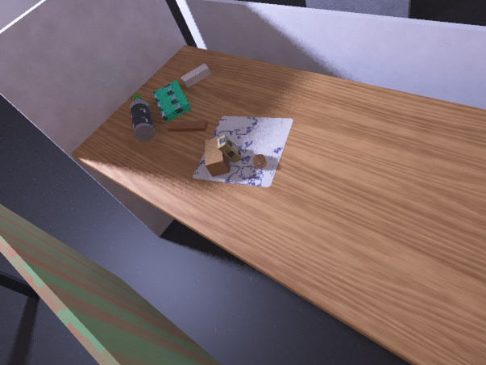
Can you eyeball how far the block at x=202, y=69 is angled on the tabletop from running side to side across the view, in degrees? 28
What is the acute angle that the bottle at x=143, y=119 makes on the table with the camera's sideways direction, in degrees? 71
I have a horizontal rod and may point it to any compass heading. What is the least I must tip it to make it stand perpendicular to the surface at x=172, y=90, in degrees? 90
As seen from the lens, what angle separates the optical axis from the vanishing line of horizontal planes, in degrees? 50
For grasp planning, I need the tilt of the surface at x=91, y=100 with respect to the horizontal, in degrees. 90
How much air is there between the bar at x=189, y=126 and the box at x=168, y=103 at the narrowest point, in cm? 2.7
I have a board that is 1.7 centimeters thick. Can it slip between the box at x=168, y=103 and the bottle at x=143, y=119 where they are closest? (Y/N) Y
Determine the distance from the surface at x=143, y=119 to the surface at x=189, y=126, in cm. 16.4
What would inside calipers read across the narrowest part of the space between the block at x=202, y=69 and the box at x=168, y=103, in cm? 2.1
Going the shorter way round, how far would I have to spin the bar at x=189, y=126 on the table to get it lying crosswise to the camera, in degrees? 15
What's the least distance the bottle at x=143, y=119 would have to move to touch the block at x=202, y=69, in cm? 16.1
